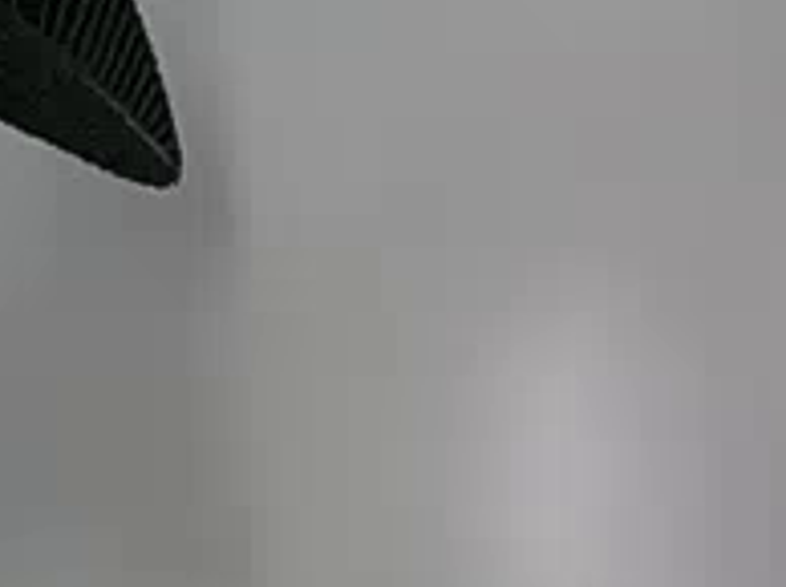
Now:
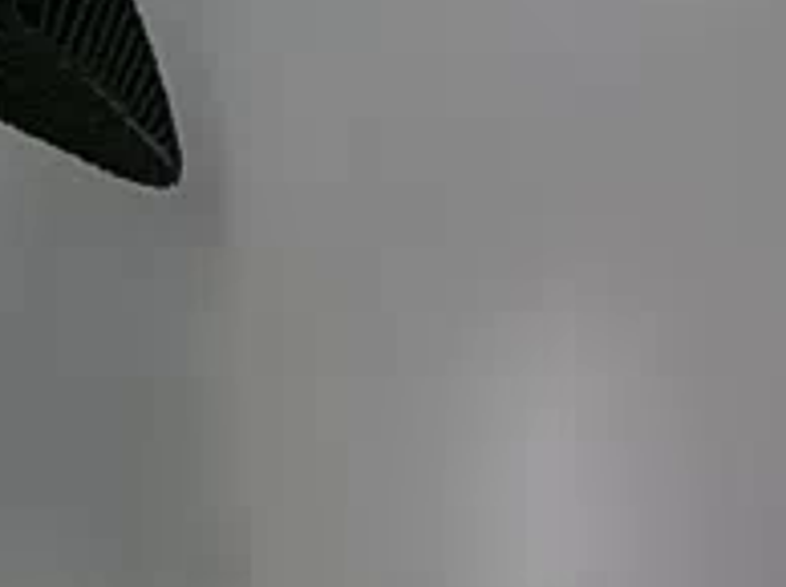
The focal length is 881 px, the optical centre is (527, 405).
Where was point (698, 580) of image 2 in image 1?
[692, 510]
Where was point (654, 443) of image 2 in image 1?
[634, 359]
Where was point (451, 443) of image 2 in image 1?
[412, 353]
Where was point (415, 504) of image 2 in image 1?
[376, 419]
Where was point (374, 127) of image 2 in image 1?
out of view
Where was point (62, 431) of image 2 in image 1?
out of view
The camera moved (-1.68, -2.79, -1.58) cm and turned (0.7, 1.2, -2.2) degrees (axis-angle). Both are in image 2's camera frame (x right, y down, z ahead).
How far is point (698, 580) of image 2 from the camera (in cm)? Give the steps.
In image 1: (692, 510)
Lens distortion: small
Corrected for the turn = (692, 510) rotated by (-0.7, -1.2, 2.2) degrees = (669, 526)
Shift in y = 526 - 580 = -54 px
Pixels from centre = 526 - 405 = 121 px
Depth = (focal length * move down - pixels from centre * move ahead) / shift = (881 * (-2.79) - 121 * (-1.58)) / (-54) = (-2457.99 - (-191.18)) / (-54) = -2266.81 / (-54) = 42.0 cm
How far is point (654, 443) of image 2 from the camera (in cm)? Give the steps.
In image 1: (634, 359)
Lens distortion: small
Corrected for the turn = (634, 359) rotated by (-0.7, -1.2, 2.2) degrees = (617, 374)
Shift in y = 374 - 443 = -69 px
Pixels from centre = 374 - 405 = -31 px
Depth = (focal length * move down - pixels from centre * move ahead) / shift = (881 * (-2.79) - (-31) * (-1.58)) / (-69) = (-2457.99 - 48.98) / (-69) = -2506.97 / (-69) = 36.3 cm
